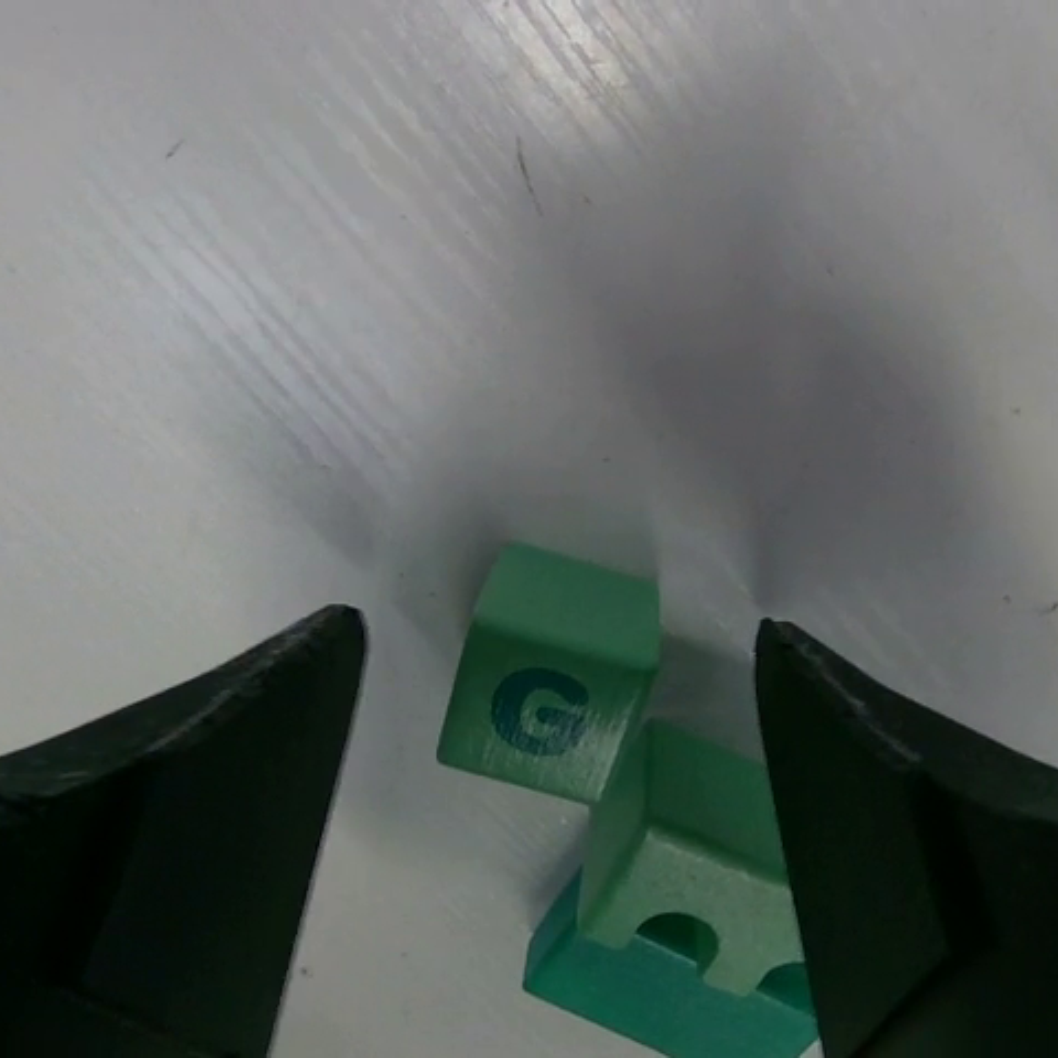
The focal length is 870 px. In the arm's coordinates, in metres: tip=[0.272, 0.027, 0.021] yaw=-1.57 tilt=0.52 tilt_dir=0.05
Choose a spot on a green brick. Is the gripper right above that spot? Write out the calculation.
Green brick: at (556, 671)
Going straight down, the gripper lands at: (553, 633)
Gap right in the picture ≈ 0.002 m
Gap up in the picture ≈ 0.002 m
Picture right, in the arm's axes = (cos(yaw), sin(yaw)) = (cos(-1.57), sin(-1.57)) = (0.001, -1.000)
Picture up, in the arm's axes = (-sin(yaw), cos(yaw)) = (1.000, 0.001)
Move = gap right × picture right + gap up × picture up = 0.002 × (0.001, -1.000) + 0.002 × (1.000, 0.001) = (0.002, -0.002) m
Goal = tip + move = (0.272, 0.027) + (0.002, -0.002) = (0.274, 0.025) m
Distance to move = √(0.002² + (-0.002)²) = 0.003 m
Lined up (within 0.02 m)? 0.003 < 0.02, so yes
